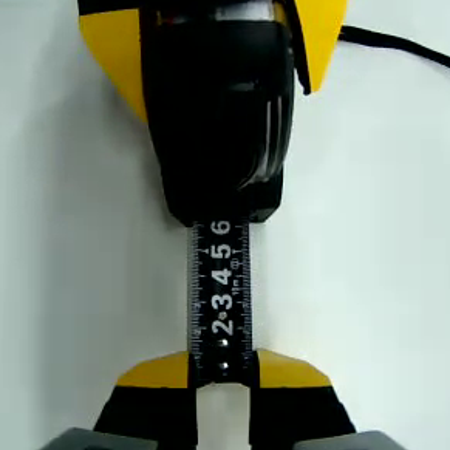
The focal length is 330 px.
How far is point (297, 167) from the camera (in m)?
0.151
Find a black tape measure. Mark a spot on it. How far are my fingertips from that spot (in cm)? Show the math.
Where the fingertips would meet: at (235, 350), depth: about 12.5 cm
Black tape measure: at (220, 328), depth: about 11.5 cm
Forward = object depth - fingertip depth = 11.5 - 12.5 = -1.0 cm
Right of the fingertips: about -0.6 cm
Down from the fingertips: about -1.5 cm
Total distance = sqrt(forward^2 + right^2 + down^2) = sqrt((-1.0)^2 + (-0.6)^2 + (-1.5)^2) = 1.9 cm
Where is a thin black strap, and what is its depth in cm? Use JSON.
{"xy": [351, 34], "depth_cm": 17.2}
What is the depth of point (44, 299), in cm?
13.7
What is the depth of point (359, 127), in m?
0.156
